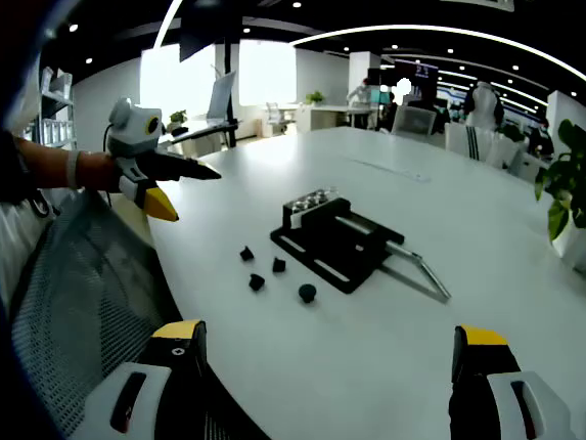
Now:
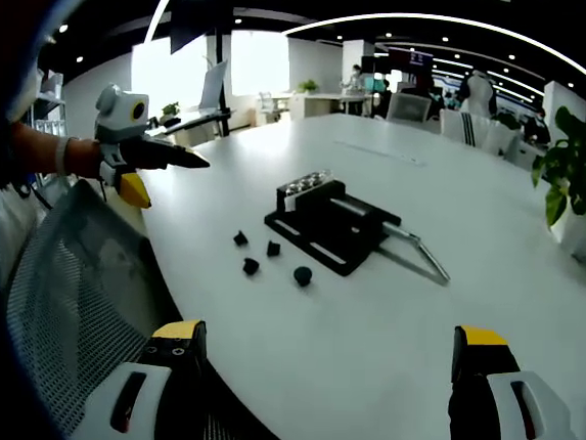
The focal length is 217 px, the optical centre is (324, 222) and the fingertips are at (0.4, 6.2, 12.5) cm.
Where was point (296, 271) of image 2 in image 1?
[301, 288]
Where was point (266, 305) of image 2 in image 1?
[271, 320]
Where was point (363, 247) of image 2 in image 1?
[366, 265]
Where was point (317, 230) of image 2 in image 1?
[322, 248]
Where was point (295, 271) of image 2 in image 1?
[299, 288]
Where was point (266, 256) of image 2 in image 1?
[271, 272]
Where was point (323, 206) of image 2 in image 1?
[328, 224]
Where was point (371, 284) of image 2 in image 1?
[374, 302]
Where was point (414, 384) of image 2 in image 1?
[413, 395]
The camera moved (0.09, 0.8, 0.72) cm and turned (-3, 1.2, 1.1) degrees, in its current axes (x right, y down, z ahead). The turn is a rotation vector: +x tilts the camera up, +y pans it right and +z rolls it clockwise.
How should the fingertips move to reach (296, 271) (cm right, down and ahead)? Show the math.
Same point in image 1: (301, 288)
Lens distortion: small
Corrected for the turn = (301, 288) rotated by (3, -1.2, -1.1) degrees = (298, 276)
Shift in y = 276 − 271 = 5 px, too small to triangulate
Estimated depth ≈ 21.7 cm
Right of the camera = (x − centre x) × depth ÷ focal length = (296 − 324) × 21.7 ÷ 217 = -2.8 cm
Down from the camera = (y − centre y) × depth ÷ focal length = (271 − 222) × 21.7 ÷ 217 = 4.9 cm
Offset = (right, down, depth) − fingertips = (-2.8, 4.9, 21.7) − (0.4, 6.2, 12.5) = (-3.2, -1.3, 9.2) cm
Between the fingers? no
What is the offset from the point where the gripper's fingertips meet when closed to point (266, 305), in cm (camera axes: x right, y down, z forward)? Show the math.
Same point in image 1: (271, 320)
Lens distortion: small
Corrected for the turn = (271, 320) rotated by (3, -1.2, -1.1) degrees = (269, 308)
Shift in x = 269 − 266 = 3 px, too small to triangulate
Estimated depth ≈ 19.7 cm
Right of the camera ≈ -5.7 cm
Down from the camera ≈ 8.1 cm
Offset = (right, down, depth) − fingertips = (-5.7, 8.1, 19.7) − (0.4, 6.2, 12.5) = (-6.1, 1.9, 7.2) cm
Between the fingers? no
